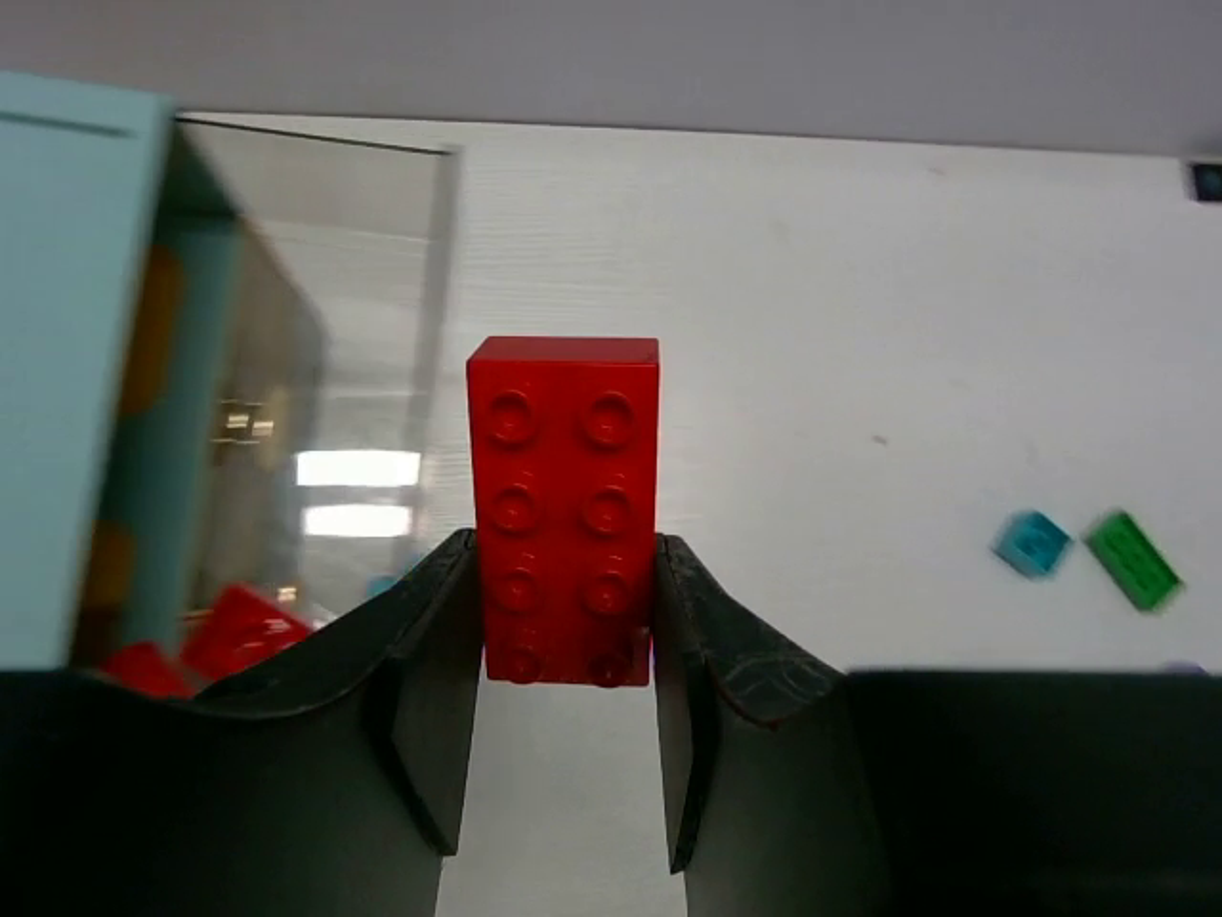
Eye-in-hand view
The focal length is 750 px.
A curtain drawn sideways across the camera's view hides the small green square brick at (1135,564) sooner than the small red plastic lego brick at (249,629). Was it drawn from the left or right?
right
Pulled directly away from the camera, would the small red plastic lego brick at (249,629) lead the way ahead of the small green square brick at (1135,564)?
no
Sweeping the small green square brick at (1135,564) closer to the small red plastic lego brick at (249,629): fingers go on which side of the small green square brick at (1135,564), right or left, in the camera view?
right
